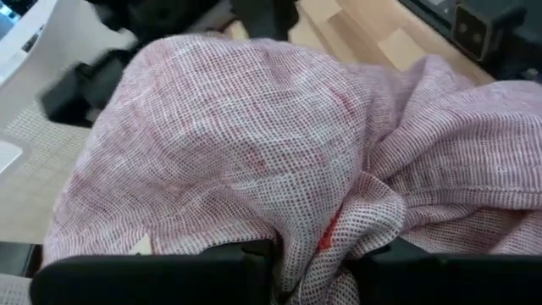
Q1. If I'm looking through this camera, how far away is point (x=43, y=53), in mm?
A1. about 258 mm

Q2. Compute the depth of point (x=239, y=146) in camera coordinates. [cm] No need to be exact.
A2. about 7 cm

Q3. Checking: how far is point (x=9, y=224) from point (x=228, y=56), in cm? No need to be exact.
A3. about 47 cm

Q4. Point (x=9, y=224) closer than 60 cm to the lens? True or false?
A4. true

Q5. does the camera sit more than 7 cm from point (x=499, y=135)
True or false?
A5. true

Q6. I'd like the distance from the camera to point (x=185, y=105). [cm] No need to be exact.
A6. about 7 cm

